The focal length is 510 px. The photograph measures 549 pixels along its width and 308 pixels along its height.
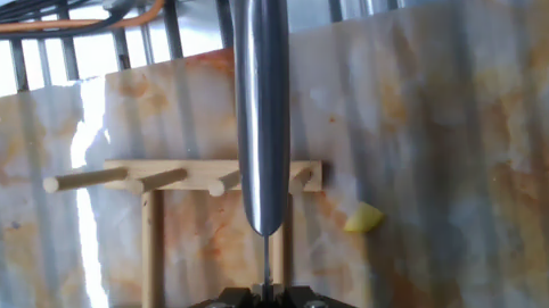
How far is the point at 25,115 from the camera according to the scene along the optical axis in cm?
38.9

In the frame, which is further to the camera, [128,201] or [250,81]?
[128,201]

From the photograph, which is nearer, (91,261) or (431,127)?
(431,127)

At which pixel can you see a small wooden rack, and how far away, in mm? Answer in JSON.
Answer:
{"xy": [153, 249], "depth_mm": 378}

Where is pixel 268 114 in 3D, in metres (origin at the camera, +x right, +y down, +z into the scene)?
(-0.002, -0.012, 0.151)

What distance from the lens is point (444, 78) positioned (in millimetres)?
356

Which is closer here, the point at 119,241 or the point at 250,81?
the point at 250,81

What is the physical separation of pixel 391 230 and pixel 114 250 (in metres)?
0.204

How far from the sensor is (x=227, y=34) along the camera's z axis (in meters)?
0.372

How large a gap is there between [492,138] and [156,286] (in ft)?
0.859

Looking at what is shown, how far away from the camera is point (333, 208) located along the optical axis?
1.203 feet

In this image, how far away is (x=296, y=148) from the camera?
0.368 metres

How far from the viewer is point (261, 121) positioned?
0.152 m

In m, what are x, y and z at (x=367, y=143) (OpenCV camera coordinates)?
(0.066, -0.007, 0.363)

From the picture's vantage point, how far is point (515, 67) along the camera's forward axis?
35.1 centimetres

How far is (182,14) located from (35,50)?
0.376 ft

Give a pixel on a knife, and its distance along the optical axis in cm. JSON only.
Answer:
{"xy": [263, 89], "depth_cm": 14.9}

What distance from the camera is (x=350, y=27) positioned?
0.361 metres

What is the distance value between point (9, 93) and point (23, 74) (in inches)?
0.71
